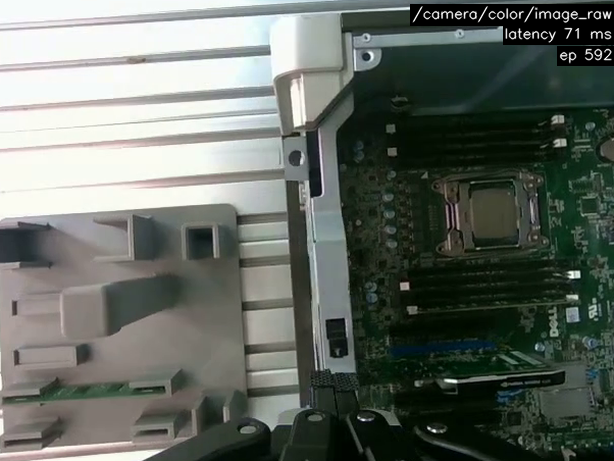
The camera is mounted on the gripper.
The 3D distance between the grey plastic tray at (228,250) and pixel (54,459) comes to 24.7 centimetres.
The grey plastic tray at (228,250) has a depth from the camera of 36.7 centimetres.
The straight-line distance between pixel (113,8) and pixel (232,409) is 38.0 centimetres.
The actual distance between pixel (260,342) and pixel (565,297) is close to 27.4 centimetres.
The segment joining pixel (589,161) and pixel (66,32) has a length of 49.8 centimetres.
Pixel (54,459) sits 35.9 centimetres from the camera.
